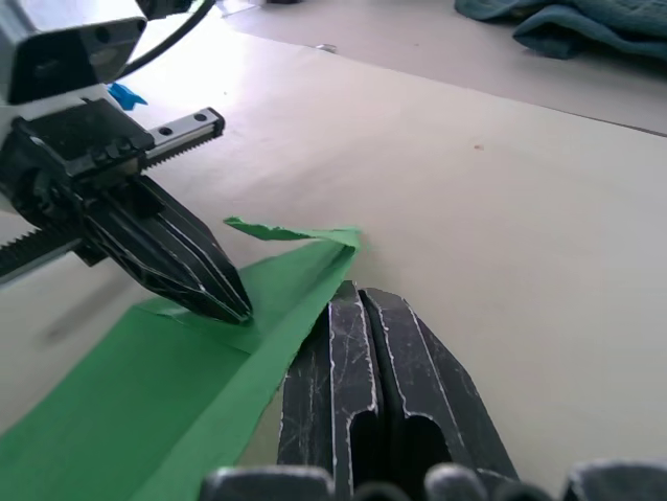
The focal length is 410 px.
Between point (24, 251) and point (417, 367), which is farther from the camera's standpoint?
point (24, 251)

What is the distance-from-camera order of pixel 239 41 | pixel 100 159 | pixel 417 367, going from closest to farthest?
pixel 417 367 → pixel 100 159 → pixel 239 41

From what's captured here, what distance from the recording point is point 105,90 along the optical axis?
16.2 cm

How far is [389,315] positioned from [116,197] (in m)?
0.129

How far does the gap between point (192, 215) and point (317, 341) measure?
11.8cm

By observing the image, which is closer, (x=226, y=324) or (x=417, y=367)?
(x=417, y=367)

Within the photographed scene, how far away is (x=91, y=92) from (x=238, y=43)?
11.85 inches

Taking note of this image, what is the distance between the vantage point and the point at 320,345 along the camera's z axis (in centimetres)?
6.9

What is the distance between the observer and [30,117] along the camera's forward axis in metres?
0.142

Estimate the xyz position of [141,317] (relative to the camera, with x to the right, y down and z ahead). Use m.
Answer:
(-0.082, 0.028, 0.173)

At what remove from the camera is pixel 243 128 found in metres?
0.280

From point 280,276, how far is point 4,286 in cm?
10.1

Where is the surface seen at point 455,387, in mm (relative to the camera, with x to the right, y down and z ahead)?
(19, 21, 63)

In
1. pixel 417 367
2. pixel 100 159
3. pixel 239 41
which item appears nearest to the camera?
pixel 417 367

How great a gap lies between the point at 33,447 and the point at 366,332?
13.4 centimetres

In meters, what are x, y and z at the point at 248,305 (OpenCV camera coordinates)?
(-0.032, 0.021, 0.155)

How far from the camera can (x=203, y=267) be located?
0.153 m

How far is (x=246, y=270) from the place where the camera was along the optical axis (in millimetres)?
173

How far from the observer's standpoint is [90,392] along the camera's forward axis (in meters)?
0.145

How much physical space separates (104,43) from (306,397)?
0.478 feet

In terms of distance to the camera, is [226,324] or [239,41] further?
[239,41]

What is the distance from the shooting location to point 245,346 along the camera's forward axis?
146mm

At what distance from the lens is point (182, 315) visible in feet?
0.539
